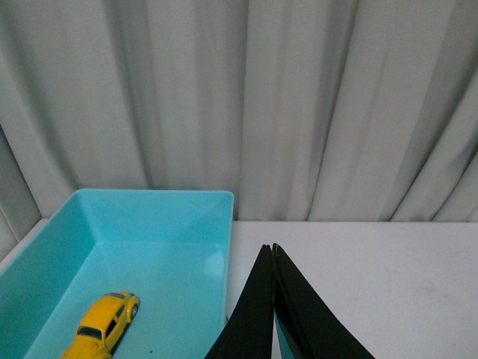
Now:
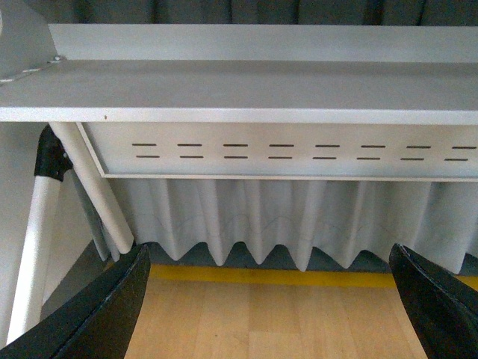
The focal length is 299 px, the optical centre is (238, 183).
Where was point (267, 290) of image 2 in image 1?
hidden
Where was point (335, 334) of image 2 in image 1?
out of view
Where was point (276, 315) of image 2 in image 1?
hidden
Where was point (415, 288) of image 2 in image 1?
on the gripper
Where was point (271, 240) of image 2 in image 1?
hidden
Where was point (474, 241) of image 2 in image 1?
out of view
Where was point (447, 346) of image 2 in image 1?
on the gripper
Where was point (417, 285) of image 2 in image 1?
on the gripper
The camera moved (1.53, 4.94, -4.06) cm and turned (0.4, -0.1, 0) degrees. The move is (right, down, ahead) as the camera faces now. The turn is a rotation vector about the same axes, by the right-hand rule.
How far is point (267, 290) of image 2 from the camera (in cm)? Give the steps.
Same point in image 1: hidden, so can't triangulate
Depth by eye ≈ 78.4 cm
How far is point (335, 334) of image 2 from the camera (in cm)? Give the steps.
Same point in image 1: out of view, so can't triangulate
Depth by eye ≈ 67.7 cm
